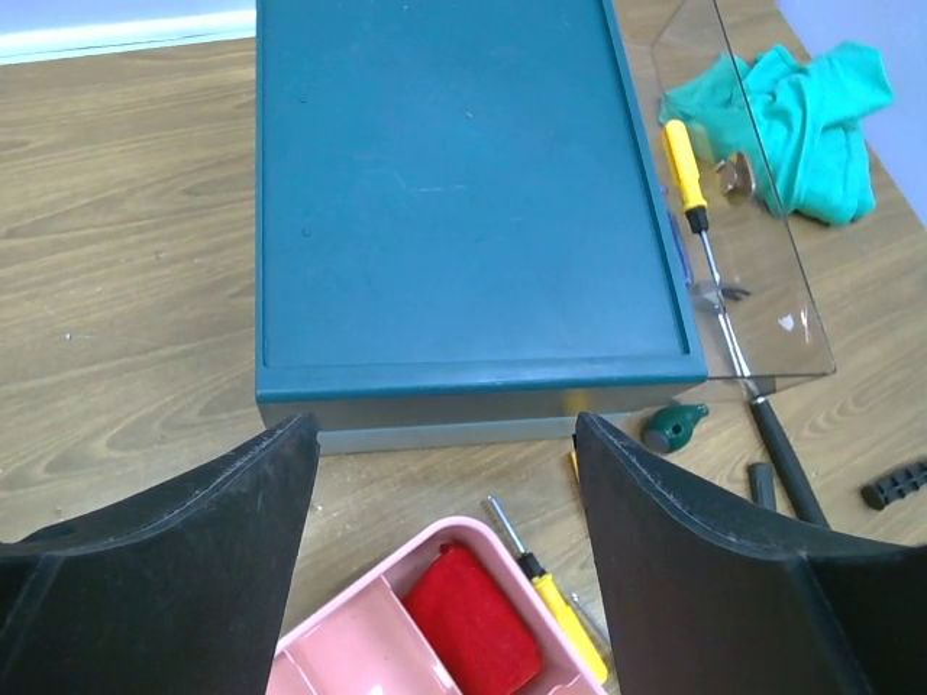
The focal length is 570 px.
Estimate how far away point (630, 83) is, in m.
0.365
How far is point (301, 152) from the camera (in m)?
0.287
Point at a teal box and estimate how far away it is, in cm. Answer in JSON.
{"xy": [471, 268], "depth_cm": 29.1}
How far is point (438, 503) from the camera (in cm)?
40.8
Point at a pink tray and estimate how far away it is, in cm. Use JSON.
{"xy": [362, 645], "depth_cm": 36.3}
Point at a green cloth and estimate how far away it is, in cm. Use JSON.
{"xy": [808, 107], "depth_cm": 55.1}
